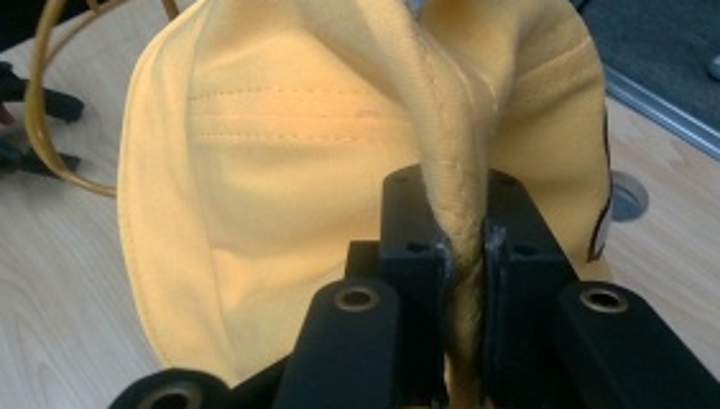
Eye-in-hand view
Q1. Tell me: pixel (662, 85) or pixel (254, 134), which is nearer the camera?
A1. Pixel (254, 134) is nearer the lens.

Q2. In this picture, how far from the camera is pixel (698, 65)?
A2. Roughly 1.29 m.

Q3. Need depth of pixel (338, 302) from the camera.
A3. The camera is 0.07 m from pixel (338, 302).

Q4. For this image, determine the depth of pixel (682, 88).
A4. 1.25 m or so.

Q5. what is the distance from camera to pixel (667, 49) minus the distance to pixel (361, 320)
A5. It's 1.26 m farther away.

